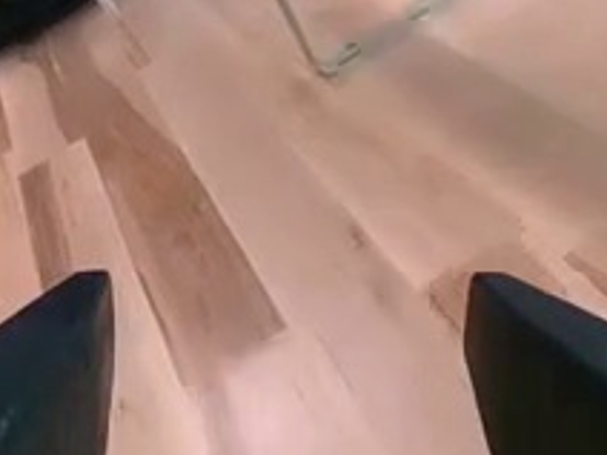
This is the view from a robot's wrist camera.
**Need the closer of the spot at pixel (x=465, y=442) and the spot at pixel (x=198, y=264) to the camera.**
the spot at pixel (x=465, y=442)

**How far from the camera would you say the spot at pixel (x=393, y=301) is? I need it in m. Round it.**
approx. 0.34m

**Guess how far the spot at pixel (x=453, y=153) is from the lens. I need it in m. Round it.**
approx. 0.39m

